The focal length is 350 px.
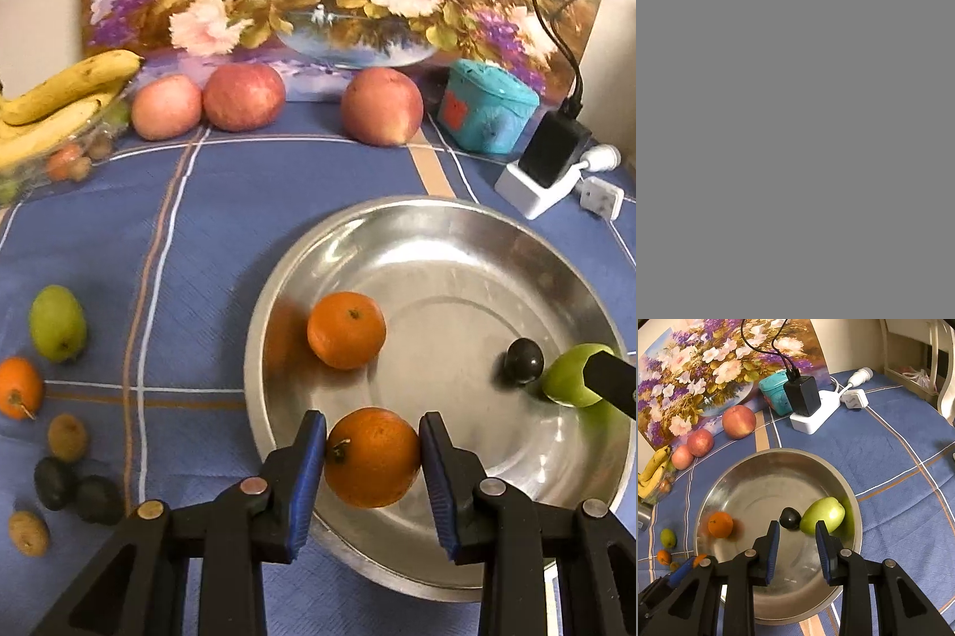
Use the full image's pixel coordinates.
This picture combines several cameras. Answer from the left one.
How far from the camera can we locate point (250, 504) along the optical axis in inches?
2.71

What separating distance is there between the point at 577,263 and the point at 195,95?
37.8 centimetres

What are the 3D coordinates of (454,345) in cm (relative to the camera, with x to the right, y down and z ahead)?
(8.1, 1.6, 19.5)

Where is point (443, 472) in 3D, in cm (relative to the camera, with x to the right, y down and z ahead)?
(3.1, 3.9, 7.7)

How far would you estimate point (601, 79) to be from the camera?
0.30 metres

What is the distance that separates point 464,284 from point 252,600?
0.21 m

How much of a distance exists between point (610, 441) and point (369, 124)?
30.0 cm

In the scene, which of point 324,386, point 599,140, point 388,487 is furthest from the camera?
point 599,140

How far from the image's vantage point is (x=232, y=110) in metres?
0.26

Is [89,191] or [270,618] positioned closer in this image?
[270,618]

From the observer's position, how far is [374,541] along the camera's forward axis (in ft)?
0.41

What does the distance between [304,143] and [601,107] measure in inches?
19.84

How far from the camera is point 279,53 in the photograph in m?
0.28

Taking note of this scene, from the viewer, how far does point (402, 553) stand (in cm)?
12.2

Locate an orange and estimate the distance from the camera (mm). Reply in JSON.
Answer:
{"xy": [372, 456], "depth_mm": 100}

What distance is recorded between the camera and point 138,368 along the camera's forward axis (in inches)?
6.95

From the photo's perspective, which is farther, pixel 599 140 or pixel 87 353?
pixel 599 140

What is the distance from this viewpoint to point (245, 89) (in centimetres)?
25.1
